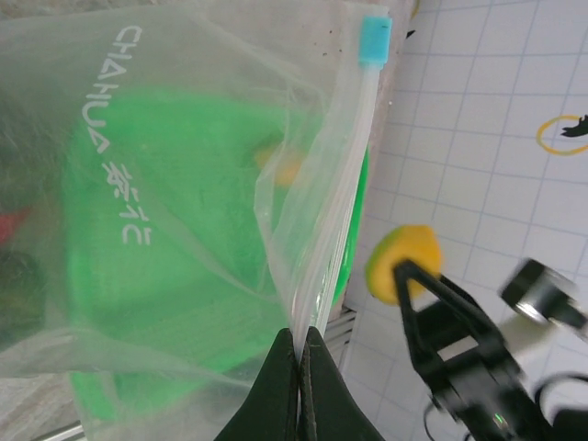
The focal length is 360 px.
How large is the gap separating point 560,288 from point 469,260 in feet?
1.499

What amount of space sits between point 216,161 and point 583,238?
0.614 m

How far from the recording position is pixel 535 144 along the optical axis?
62.9 centimetres

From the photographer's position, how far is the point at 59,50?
0.863ft

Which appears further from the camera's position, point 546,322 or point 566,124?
point 566,124

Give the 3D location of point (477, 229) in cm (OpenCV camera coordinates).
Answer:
(35.2, 1.3, 68.3)

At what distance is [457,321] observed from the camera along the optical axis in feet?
0.875

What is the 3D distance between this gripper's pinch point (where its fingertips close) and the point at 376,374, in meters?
0.803

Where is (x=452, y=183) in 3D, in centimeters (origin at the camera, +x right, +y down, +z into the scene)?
(31.6, -7.7, 71.0)

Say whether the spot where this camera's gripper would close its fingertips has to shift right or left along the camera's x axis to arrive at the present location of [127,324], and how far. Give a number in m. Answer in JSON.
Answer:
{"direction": "left", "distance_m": 0.137}

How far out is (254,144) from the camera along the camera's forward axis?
1.170 ft

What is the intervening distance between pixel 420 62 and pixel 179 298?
0.693 meters

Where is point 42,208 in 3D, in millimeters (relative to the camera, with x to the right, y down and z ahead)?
(-183, -10, 260)

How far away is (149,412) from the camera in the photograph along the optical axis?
301mm

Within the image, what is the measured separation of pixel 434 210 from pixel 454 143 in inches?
5.41

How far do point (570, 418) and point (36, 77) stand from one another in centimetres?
44.9

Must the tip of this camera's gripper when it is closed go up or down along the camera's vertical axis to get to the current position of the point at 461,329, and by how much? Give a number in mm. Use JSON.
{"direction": "down", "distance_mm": 46}

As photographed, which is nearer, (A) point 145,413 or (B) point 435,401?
(B) point 435,401

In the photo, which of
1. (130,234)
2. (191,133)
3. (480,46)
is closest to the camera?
(130,234)

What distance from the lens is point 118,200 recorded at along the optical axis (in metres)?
0.285

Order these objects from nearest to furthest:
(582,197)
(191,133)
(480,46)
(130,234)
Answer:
1. (130,234)
2. (191,133)
3. (582,197)
4. (480,46)

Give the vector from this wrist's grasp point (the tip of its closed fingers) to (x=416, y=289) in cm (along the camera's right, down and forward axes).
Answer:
(9.3, 1.9, 17.8)

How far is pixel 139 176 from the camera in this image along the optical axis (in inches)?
11.56

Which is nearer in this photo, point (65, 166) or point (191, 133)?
point (65, 166)

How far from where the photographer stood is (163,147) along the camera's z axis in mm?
304

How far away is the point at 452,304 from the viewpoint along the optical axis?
10.28 inches

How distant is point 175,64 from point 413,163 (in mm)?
564
